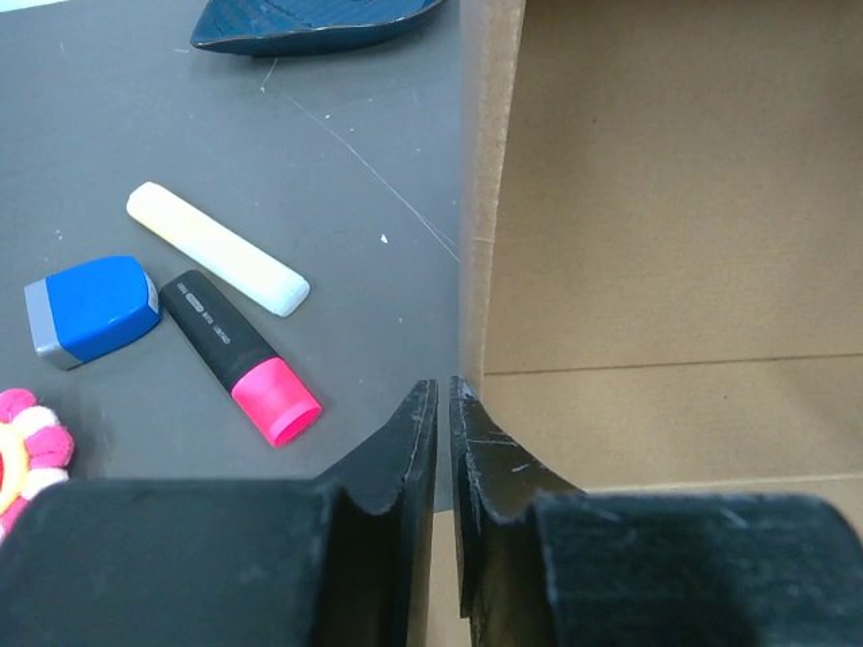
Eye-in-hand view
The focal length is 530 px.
Taken left-right from the claw, the pink-and-white plush flower at column 37, row 445 is located 16.5 centimeters to the left.
The depth of the blue eraser at column 91, row 309 is 24.4 centimeters.
To bring the tool in line with the blue eraser at column 91, row 309, nudge it left.
The arm's lateral step to align the jaws with the pink cap at column 271, row 394 is 7.3 centimeters to the left.
For the fingertips to be even with the pink cap at column 271, row 394, the arm must advance 4.1 centimeters.
From the hand's current position, the brown corrugated cardboard box at column 664, row 263 is to the right.
Taken left-right from the claw, the dark blue dish at column 250, row 27 is located 13.1 centimeters to the left.
